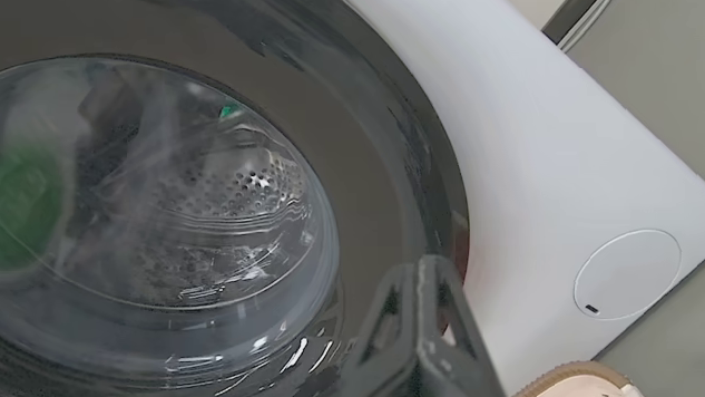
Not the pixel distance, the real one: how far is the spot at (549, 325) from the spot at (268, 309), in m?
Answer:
0.262
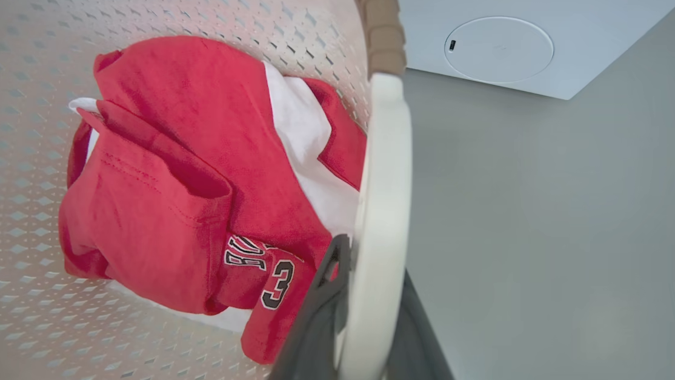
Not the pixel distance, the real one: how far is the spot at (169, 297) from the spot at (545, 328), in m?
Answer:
0.381
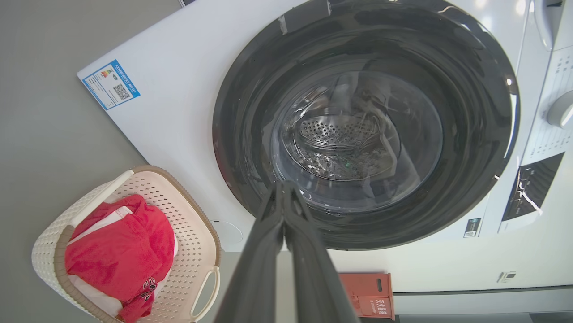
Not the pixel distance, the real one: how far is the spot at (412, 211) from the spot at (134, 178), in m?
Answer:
0.533
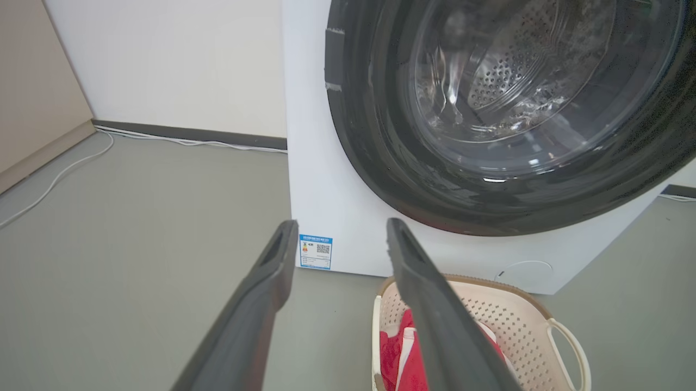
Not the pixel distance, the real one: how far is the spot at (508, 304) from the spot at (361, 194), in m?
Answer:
0.331
